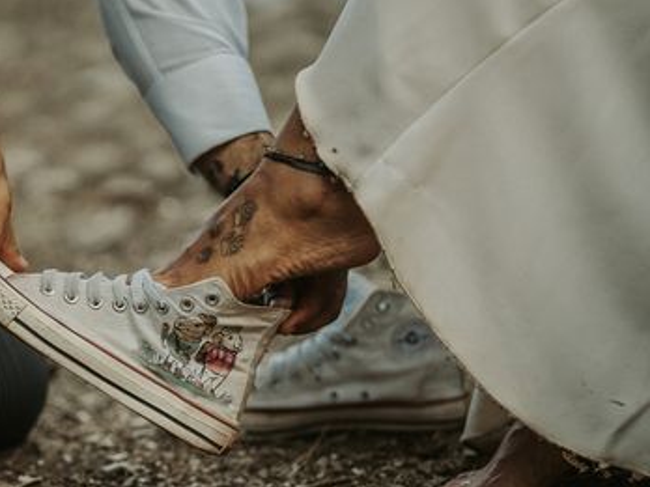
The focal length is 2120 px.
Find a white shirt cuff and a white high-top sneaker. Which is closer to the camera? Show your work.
White shirt cuff: pixel (208, 105), depth ≈ 215.9 cm
White high-top sneaker: pixel (146, 342), depth ≈ 193.9 cm
Depths: 193.9 < 215.9
Answer: white high-top sneaker
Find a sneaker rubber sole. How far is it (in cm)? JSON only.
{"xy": [105, 370], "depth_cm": 193.6}
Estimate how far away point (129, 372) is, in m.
1.935
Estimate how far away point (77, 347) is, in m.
1.931
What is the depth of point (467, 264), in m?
1.814
